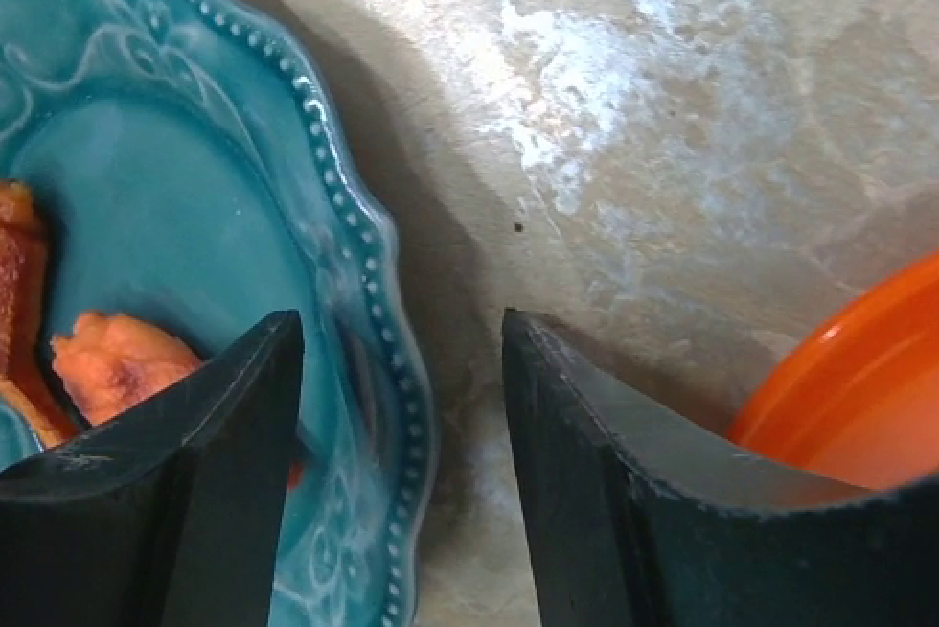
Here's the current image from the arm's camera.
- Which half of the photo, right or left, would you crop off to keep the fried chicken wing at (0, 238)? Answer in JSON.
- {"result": "right"}
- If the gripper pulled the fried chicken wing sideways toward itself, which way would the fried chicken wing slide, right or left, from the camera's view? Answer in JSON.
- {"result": "right"}
